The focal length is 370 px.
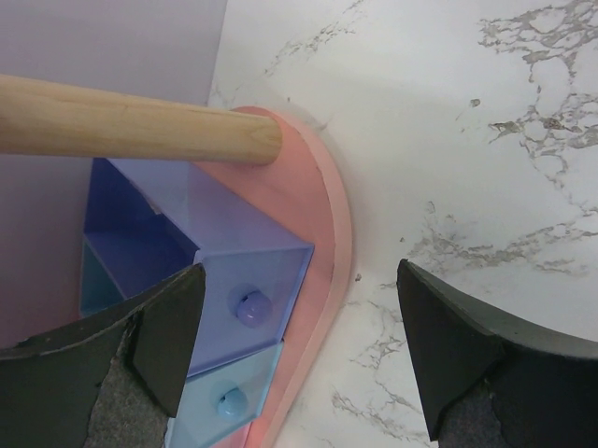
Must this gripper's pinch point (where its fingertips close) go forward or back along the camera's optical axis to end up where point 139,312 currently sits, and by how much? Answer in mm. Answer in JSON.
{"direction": "back", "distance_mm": 57}

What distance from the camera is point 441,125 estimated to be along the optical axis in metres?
0.19

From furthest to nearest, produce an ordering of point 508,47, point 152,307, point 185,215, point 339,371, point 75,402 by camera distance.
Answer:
1. point 339,371
2. point 185,215
3. point 508,47
4. point 152,307
5. point 75,402

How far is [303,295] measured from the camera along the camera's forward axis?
226 mm

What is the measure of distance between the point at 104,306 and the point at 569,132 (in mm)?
356

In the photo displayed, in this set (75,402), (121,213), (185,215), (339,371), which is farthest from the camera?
(121,213)

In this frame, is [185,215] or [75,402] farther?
[185,215]

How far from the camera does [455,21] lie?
0.582ft

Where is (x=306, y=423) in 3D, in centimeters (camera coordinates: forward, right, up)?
(27.9, 0.1, -15.2)

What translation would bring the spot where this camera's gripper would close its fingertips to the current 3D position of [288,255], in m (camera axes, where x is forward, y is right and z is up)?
(0.056, -0.007, 0.002)

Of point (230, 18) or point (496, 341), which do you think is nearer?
point (496, 341)

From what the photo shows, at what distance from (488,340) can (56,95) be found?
17.1cm

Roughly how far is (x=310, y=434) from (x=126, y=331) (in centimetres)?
24.1

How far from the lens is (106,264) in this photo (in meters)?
0.26

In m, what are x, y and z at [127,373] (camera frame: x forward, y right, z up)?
(0.083, -0.041, -0.034)

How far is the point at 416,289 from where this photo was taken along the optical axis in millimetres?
123

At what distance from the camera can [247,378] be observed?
23.4 cm

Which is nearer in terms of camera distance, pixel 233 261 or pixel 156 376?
pixel 156 376

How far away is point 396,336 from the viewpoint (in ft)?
0.71

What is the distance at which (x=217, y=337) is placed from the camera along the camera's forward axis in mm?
195

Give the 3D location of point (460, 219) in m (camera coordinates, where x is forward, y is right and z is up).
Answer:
(0.185, 0.079, 0.003)

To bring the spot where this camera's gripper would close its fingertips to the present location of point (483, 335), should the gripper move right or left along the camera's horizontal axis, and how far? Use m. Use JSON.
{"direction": "right", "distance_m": 0.040}

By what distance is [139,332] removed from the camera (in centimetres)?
8.9

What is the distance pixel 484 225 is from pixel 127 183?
0.26 meters

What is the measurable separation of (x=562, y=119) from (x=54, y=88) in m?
0.21

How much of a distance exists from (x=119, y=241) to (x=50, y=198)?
0.06 m

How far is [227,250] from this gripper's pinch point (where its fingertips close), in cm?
4.2
